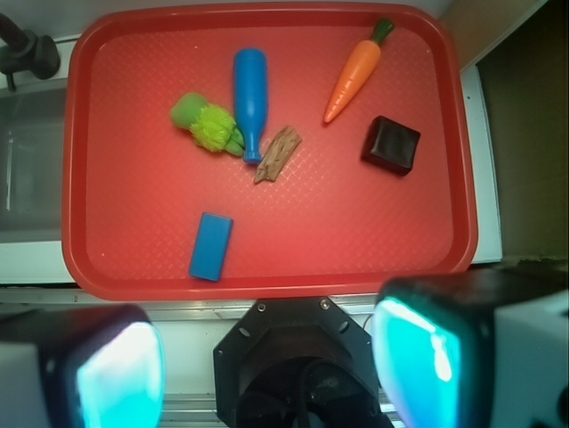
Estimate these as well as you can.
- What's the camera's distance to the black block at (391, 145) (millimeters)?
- I'd say 269 millimeters.
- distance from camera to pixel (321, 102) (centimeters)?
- That's 29.2 centimeters.
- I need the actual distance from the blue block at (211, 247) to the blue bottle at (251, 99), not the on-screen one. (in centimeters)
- It comes to 14.0 centimeters.
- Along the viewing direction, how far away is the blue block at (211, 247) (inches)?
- It's roughly 10.4 inches from the lens.
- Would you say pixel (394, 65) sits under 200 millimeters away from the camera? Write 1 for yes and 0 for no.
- 0
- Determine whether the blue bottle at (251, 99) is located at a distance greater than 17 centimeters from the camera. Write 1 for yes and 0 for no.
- 1
